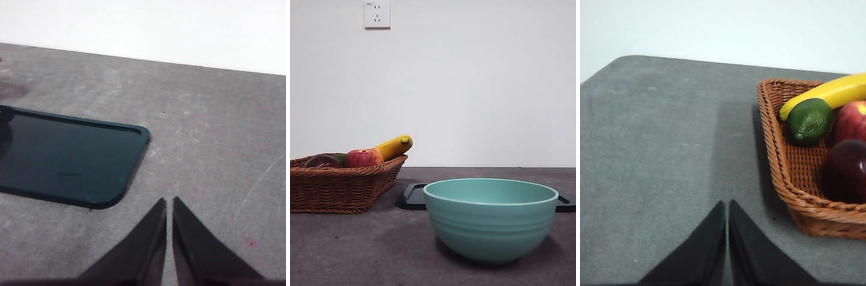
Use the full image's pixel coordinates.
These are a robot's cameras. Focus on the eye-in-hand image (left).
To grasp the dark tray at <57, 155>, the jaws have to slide left.
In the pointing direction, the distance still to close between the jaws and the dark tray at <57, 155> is 0.204 m.
